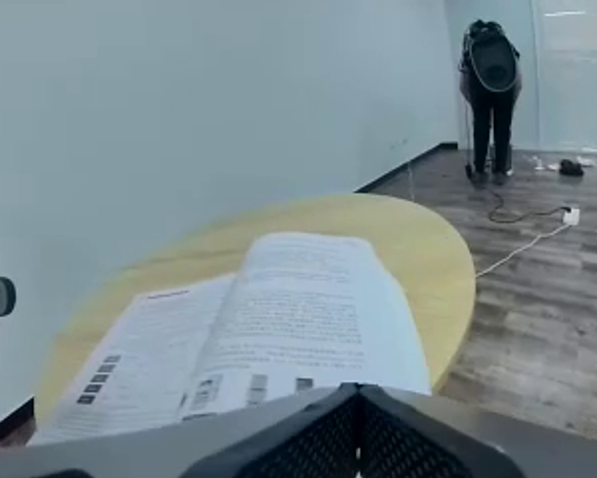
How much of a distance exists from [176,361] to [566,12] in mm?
4332

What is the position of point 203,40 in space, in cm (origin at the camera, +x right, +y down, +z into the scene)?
(-58.7, -114.0, 158.6)

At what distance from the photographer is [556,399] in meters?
0.657

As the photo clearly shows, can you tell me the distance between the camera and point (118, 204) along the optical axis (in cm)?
148.2

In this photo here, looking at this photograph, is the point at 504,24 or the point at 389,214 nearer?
the point at 389,214

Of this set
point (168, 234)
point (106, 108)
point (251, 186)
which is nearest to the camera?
point (106, 108)

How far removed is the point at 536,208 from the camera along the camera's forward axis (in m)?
1.697

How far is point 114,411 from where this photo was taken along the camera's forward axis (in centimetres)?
21.9

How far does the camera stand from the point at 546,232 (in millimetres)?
1424

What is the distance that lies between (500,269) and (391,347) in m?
1.418

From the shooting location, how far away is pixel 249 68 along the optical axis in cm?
182.1

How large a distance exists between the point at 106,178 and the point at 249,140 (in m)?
0.888

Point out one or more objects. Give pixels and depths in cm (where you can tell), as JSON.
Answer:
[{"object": "book", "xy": [251, 323]}, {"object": "person", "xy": [490, 94], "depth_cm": 197.5}]

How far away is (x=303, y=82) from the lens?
212.4 cm

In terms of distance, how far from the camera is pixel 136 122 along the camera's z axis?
1.461m

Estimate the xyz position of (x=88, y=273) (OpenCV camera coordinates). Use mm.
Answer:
(-1074, 171, 1430)

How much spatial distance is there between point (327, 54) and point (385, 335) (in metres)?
2.552

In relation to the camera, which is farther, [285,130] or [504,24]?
[504,24]
